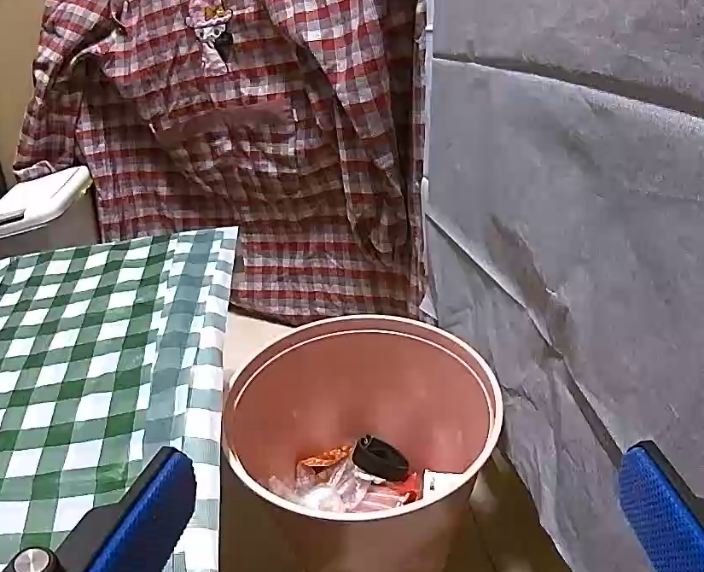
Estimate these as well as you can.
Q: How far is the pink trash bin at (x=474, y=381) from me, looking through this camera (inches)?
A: The depth is 19.0in.
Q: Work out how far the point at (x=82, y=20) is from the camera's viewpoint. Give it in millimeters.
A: Maybe 781mm.
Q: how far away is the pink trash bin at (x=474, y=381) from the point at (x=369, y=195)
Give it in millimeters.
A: Somewhere around 344mm.
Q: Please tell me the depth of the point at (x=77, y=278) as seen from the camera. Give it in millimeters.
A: Depth: 613mm.
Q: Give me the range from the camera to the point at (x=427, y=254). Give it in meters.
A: I'd estimate 0.663m.
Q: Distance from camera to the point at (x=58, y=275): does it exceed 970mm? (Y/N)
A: N.
